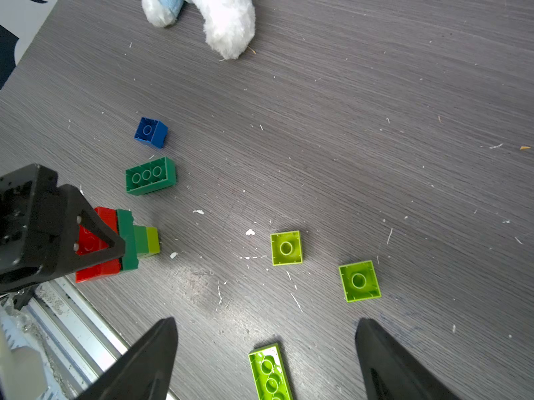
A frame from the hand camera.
Operator: If a divider is placed between the blue brick located at [150, 132] and the lime oblong brick located at [271, 374], on which side of it in the image does the blue brick located at [150, 132] end up, left or right?
Options: right | left
Robot: left
Operator: For an arm entering from the right edge of the camera's view, which of the part-built carrot or the lime oblong brick located at [271, 374] is first in line?
Options: the part-built carrot | the lime oblong brick
Robot: the lime oblong brick
Operator: Reading the picture as a north-up map, is the blue brick located at [150, 132] further south than the part-built carrot?
Options: no | yes
Robot: no
Operator: Should the camera pan right to bring the part-built carrot to the centre of the shot?
Options: no | yes
Robot: no
